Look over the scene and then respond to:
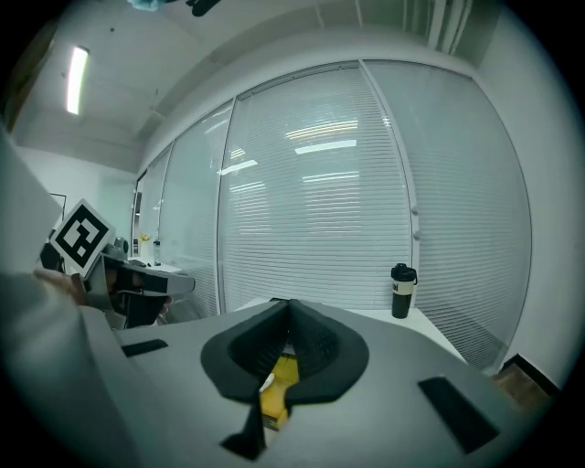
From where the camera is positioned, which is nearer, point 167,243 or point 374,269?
point 374,269

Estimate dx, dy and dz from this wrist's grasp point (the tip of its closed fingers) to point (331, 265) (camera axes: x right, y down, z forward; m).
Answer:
(0.180, 0.101, 0.492)

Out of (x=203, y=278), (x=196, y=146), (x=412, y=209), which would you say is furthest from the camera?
(x=196, y=146)

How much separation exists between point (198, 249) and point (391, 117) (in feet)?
4.793

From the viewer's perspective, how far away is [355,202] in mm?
577

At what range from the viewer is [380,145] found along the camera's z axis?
0.539 metres

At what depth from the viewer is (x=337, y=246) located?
0.594 metres

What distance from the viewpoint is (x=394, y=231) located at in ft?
1.683

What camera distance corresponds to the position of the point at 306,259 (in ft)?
2.095

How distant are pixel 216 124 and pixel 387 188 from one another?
55.16 inches

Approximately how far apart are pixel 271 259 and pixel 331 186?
0.466 metres

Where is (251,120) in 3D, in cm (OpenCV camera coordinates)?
(-29.4, -80.1, 81.6)

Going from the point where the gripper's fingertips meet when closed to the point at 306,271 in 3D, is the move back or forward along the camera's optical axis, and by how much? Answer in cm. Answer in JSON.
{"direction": "forward", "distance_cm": 52.9}

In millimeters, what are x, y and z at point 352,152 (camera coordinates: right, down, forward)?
(289, -384, 586)

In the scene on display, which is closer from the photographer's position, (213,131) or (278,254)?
(278,254)

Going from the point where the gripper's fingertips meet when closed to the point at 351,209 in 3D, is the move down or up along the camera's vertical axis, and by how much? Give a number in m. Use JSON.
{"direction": "up", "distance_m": 0.149}

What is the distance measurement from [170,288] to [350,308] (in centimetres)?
65.0

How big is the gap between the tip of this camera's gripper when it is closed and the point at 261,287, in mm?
679

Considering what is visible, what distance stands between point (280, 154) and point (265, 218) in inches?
14.62

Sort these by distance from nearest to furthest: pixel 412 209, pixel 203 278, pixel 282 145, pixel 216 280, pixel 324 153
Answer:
pixel 412 209
pixel 324 153
pixel 282 145
pixel 216 280
pixel 203 278

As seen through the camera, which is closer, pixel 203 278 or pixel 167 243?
pixel 203 278

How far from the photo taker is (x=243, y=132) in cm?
82.9

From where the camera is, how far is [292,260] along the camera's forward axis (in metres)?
0.664

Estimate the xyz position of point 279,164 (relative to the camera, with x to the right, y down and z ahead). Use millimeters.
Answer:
(-74, -365, 715)

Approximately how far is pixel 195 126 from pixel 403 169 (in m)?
1.875

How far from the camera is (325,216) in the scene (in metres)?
0.619

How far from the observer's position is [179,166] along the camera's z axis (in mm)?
1105
